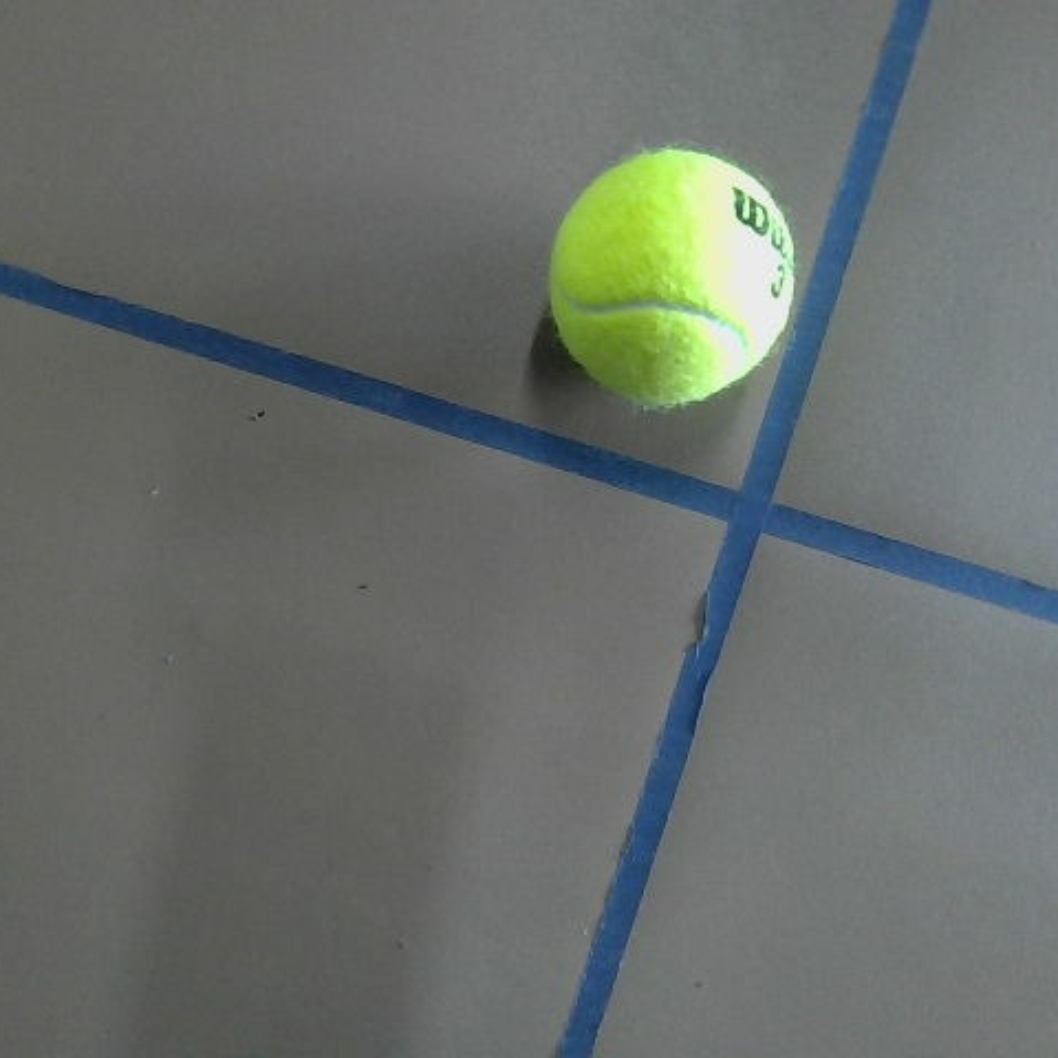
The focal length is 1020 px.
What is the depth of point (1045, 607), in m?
0.316
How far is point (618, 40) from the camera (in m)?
0.325
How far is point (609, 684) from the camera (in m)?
0.324
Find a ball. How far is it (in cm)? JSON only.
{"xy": [673, 247], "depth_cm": 26.0}
